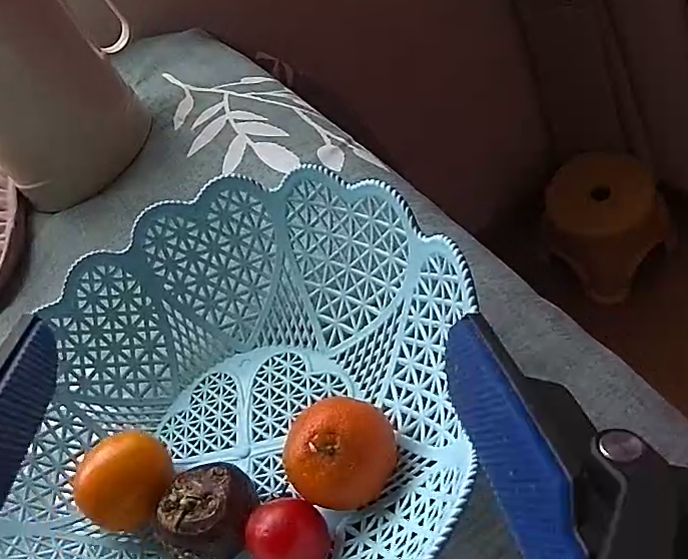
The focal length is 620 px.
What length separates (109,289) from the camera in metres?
0.281

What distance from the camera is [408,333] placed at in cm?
22.9

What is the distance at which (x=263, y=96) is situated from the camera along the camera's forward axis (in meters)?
0.418

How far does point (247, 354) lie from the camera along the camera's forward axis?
28.0cm

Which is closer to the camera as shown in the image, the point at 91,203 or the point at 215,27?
the point at 91,203

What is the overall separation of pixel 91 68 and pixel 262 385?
284 mm

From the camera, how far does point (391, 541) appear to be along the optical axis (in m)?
0.185

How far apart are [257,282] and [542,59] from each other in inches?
31.56

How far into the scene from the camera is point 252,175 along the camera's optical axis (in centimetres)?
34.7

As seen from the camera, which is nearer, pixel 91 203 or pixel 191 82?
pixel 91 203

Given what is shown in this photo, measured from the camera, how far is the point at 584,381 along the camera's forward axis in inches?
8.22

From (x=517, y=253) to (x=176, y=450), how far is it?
3.112 ft

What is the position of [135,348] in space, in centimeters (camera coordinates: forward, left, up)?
(28.4, 9.8, -3.5)

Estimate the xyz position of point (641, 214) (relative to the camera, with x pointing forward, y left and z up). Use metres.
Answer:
(0.894, -0.474, 0.082)

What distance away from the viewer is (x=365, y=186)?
232mm

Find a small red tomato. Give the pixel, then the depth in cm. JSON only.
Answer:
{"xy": [286, 535], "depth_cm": 19.1}

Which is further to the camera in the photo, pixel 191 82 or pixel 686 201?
pixel 686 201

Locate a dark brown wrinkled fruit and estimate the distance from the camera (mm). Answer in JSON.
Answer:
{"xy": [203, 515], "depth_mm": 207}

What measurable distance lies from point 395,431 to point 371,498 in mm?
29
